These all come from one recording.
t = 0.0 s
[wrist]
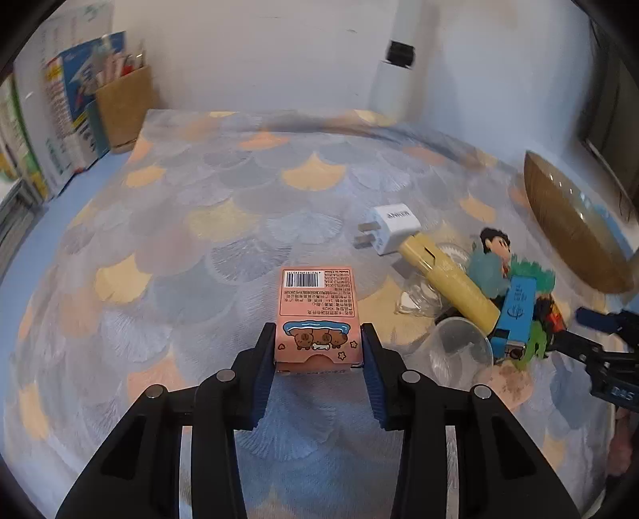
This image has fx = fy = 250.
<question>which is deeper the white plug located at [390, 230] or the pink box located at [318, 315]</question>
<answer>the white plug</answer>
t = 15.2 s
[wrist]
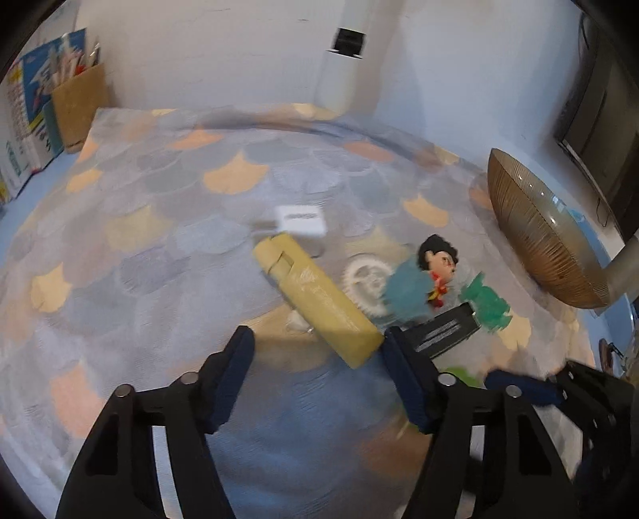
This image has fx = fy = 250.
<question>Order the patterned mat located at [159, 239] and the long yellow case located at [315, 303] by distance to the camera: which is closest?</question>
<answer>the long yellow case</answer>
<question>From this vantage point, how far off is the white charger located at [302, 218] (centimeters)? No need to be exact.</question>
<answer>15 centimeters</answer>
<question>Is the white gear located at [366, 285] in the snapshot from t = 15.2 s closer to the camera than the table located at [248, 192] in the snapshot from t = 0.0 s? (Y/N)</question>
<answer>Y</answer>
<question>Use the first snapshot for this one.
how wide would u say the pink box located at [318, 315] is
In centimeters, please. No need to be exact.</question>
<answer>4 centimeters</answer>
